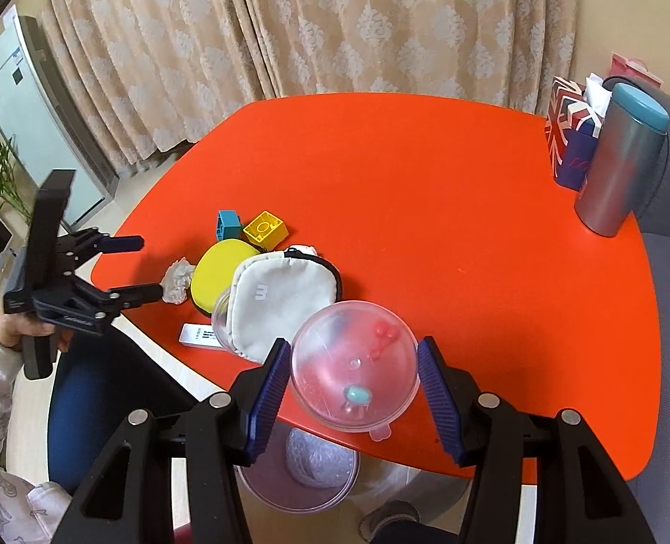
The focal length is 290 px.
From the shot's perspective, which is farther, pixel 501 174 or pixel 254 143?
pixel 254 143

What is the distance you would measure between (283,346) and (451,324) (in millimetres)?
146

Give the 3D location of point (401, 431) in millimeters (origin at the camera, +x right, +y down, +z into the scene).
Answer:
(43, 107, 171)

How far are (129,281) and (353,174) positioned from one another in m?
0.323

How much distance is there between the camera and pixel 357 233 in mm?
279

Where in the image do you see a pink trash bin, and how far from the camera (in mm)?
[299,478], 513 mm

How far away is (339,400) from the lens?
11.5cm

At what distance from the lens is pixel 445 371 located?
0.298ft

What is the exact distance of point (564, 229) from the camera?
0.230 metres

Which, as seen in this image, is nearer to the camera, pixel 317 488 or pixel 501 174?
pixel 501 174

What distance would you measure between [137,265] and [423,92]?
1.210 meters

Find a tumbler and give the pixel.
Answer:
[620,160]

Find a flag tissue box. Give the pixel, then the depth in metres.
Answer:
[573,132], 0.205 metres

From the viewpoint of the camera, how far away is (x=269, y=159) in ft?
1.308

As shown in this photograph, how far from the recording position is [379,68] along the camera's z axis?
0.955m

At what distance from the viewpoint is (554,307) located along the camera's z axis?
0.627 feet

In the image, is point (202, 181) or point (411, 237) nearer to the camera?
point (411, 237)

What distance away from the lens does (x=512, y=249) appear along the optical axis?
0.760 feet

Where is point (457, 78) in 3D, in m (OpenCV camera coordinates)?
(0.477, -0.776, 0.899)

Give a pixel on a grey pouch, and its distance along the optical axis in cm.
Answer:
(280, 307), 19.5 cm

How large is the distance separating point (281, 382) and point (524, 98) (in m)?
1.370
